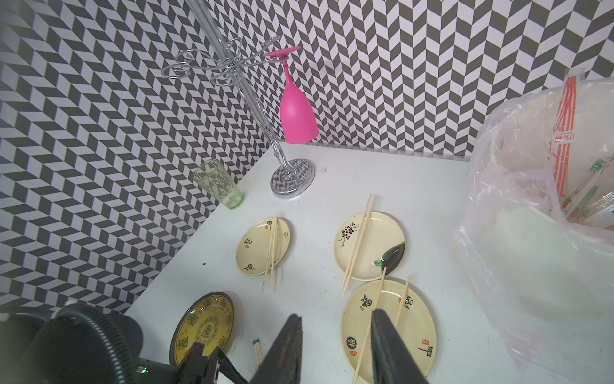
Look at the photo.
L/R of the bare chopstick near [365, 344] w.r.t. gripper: right
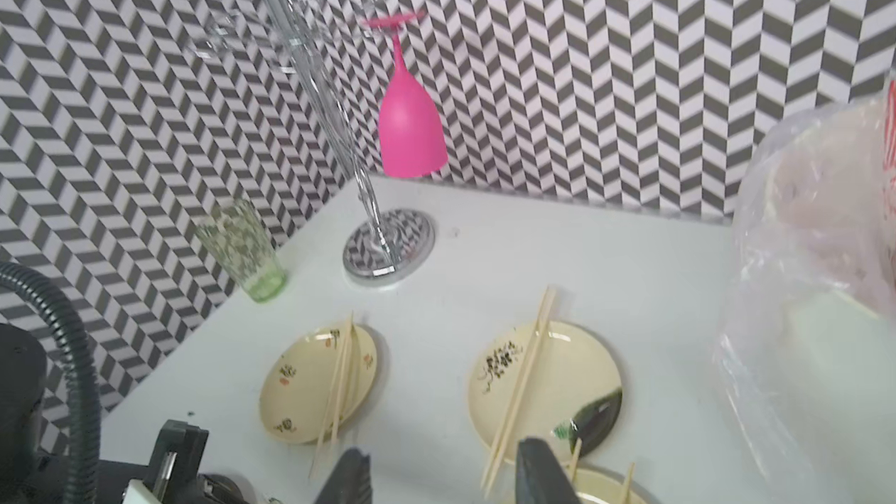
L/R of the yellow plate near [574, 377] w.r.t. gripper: right
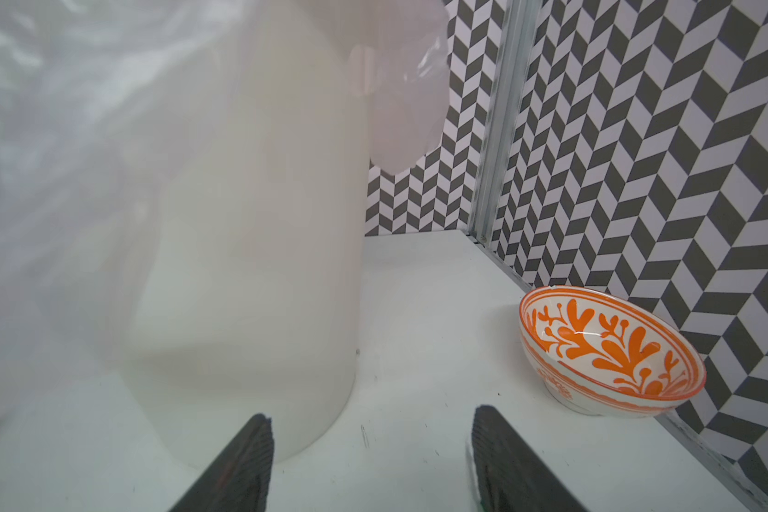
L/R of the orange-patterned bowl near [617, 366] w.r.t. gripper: right
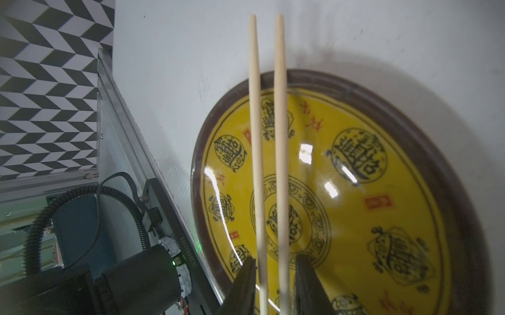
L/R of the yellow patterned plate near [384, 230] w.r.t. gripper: right
